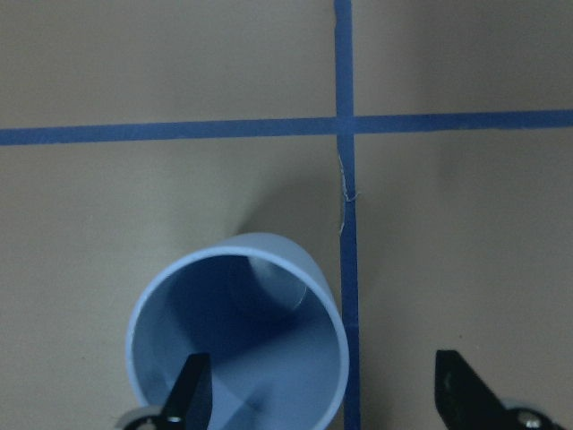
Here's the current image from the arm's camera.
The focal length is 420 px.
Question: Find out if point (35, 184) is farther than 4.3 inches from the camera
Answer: Yes

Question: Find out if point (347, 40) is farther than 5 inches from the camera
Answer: Yes

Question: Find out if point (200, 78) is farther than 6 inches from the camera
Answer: Yes

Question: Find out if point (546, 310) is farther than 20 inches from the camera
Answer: No

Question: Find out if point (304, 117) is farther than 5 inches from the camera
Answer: Yes

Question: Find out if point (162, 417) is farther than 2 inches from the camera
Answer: Yes

